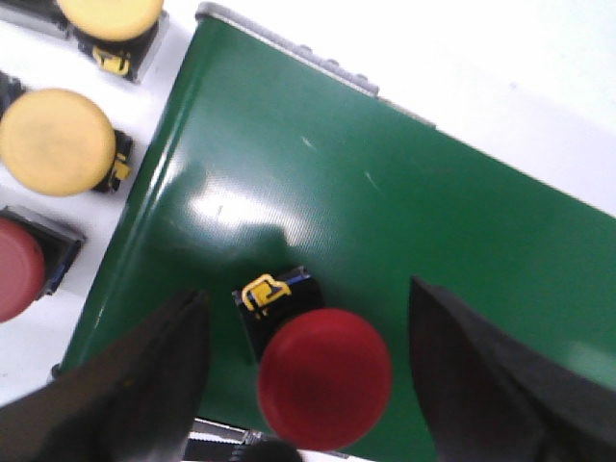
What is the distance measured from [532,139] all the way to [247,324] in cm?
23.5

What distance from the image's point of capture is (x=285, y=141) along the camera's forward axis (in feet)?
0.649

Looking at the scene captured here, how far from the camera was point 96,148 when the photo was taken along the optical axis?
175mm

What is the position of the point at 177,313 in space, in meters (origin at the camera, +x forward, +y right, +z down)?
(0.102, -0.028, 0.022)

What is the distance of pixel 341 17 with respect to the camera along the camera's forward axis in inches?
10.73

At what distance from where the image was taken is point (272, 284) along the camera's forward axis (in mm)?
178

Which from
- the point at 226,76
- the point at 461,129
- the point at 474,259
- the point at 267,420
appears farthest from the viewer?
the point at 461,129

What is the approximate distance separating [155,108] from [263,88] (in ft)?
0.268

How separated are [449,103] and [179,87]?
0.175 meters

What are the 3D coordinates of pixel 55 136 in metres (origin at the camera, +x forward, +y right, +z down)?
(0.171, -0.091, -0.026)

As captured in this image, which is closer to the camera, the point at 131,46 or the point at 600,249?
the point at 131,46

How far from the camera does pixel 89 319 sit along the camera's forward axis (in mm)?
182

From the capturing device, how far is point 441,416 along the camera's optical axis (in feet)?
0.333

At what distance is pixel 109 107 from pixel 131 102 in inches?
0.43

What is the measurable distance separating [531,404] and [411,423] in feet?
0.543

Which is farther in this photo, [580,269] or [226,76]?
[580,269]

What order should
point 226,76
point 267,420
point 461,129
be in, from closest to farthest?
point 267,420 < point 226,76 < point 461,129

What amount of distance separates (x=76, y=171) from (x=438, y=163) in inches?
5.94

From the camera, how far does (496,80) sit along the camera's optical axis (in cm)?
30.2

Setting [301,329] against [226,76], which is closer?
[301,329]

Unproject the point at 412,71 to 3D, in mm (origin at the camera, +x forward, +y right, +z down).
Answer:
(286, 63, -83)

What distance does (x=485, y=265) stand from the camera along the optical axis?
8.92 inches

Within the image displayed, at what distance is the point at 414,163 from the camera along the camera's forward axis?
214 millimetres
